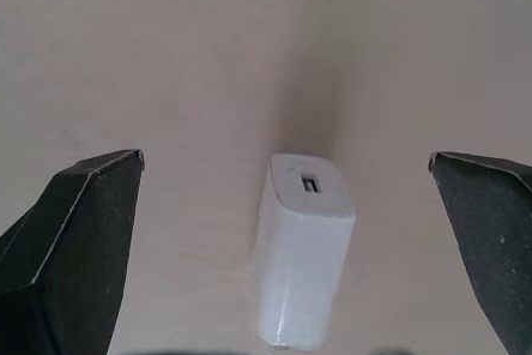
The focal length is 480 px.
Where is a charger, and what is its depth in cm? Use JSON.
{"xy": [303, 246], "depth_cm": 13.3}
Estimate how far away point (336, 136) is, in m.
0.167
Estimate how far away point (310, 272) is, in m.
0.137
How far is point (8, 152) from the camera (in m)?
0.155
